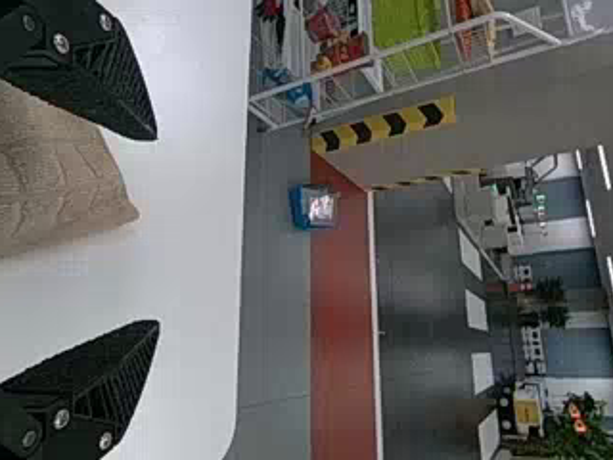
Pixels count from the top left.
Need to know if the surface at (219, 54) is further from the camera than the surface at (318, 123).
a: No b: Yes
a
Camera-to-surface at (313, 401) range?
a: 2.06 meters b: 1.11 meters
a
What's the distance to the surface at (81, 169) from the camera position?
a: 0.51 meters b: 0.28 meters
b
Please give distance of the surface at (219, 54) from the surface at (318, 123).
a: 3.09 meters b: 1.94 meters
b
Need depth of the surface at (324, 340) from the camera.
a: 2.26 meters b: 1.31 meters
a
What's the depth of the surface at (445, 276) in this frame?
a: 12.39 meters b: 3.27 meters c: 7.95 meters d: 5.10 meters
d
